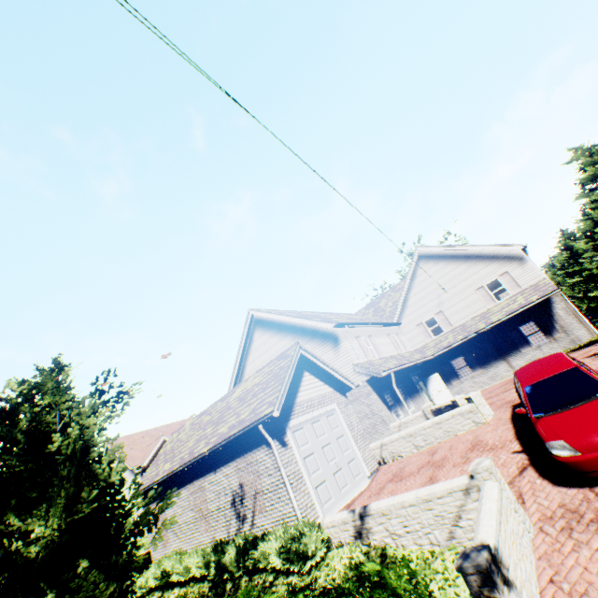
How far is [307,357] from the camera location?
1278cm

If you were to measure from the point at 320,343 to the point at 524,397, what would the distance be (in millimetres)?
11070

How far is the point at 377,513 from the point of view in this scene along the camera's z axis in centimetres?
752

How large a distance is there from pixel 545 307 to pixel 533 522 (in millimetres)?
17945

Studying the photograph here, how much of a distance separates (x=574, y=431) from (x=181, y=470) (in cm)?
1285

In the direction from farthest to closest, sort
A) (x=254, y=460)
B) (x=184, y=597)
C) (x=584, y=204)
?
1. (x=584, y=204)
2. (x=254, y=460)
3. (x=184, y=597)

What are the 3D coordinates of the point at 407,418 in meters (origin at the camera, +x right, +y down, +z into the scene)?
(5.32, 5.82, 14.60)

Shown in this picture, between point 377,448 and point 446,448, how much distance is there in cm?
303

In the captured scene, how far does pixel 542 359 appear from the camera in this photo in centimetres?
867

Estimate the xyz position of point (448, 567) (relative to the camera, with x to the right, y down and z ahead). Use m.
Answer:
(2.99, 5.36, 5.96)

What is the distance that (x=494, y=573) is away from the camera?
4051 mm

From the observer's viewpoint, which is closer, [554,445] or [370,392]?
[554,445]

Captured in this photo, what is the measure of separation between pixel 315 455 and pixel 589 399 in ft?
25.7

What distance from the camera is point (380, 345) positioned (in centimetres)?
2030

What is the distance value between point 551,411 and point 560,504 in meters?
1.91

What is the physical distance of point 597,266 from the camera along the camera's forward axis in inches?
1264

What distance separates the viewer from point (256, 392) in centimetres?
1197

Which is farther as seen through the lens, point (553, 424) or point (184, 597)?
point (184, 597)

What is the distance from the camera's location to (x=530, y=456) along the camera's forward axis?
25.3 feet

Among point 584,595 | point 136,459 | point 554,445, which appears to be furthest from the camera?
point 136,459

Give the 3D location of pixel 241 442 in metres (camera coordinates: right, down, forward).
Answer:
(-2.06, 5.15, 10.73)

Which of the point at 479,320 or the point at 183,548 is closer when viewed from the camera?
the point at 183,548

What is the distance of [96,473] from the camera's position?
364cm
